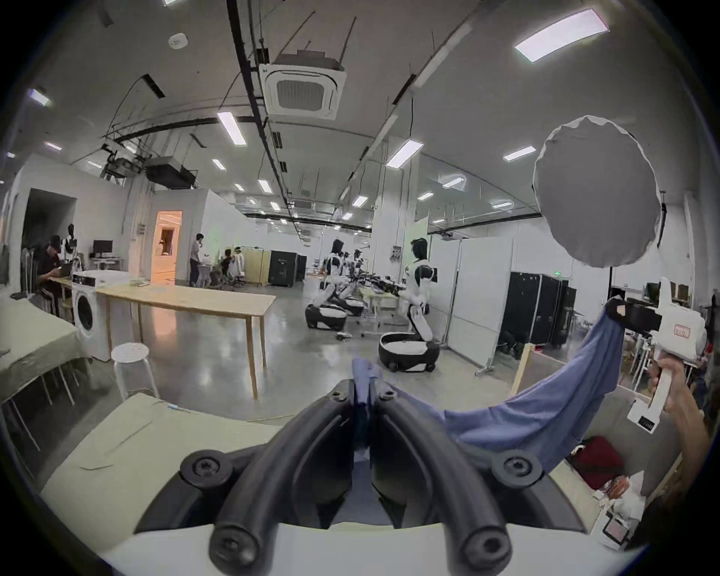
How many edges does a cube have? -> Twelve
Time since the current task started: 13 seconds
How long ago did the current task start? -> The current task started 13 seconds ago.
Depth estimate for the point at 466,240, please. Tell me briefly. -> 2.96 m from the camera.
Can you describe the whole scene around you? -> I'm in a large, brightly lit indoor workspace with a polished floor, white walls and exposed fixtures on the ceiling. Several black-and-white humanoid robots stand in the middle, with tables, a stool and a few people further to the left. In front of me, dark gripper jaws hold a piece of cloth that stretches towards another hand-held device on the right.
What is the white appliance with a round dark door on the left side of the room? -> A front-loading washing machine
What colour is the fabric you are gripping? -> Blue
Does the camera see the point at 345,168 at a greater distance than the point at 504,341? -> yes
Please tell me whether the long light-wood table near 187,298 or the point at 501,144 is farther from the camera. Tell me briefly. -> The point at 501,144, I'd say.
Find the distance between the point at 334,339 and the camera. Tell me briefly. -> Roughly 3.21 m from the viewpoint.
